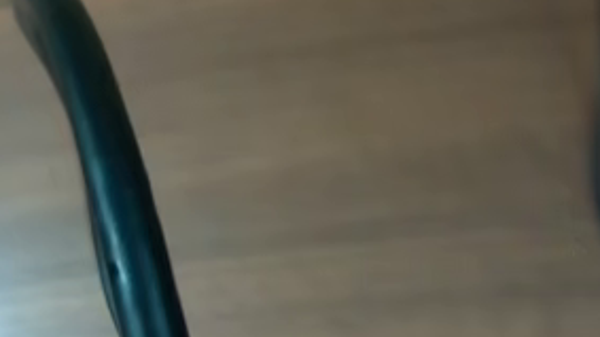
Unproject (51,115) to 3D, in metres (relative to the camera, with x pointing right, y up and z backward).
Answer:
(-0.181, 0.039, -0.489)

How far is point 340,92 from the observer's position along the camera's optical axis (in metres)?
0.459

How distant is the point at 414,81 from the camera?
1.490 feet

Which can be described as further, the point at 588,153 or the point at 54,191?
the point at 54,191

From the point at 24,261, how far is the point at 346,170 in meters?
0.225

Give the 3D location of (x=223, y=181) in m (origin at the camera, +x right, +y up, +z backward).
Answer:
(-0.051, -0.009, -0.448)

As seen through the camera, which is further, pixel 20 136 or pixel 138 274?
pixel 20 136

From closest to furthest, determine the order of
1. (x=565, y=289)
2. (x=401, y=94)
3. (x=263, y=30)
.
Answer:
1. (x=565, y=289)
2. (x=401, y=94)
3. (x=263, y=30)

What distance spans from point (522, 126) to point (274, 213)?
156 millimetres

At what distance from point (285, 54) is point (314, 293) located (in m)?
0.166

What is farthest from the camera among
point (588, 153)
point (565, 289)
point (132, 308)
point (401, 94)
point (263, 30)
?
point (263, 30)

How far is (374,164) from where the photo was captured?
437 millimetres

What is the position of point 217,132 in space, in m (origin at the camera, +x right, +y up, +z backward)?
(-0.056, 0.024, -0.462)

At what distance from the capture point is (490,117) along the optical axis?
43.7 cm

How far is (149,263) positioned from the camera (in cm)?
7.6

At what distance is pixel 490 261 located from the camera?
0.405 meters

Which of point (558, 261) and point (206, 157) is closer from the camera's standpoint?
point (558, 261)

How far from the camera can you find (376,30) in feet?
1.546

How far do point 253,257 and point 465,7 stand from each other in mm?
210

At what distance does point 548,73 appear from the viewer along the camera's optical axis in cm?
44.2

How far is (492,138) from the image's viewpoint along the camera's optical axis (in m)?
0.432

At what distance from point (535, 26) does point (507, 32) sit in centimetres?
1.6

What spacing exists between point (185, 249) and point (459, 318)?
17.0 cm
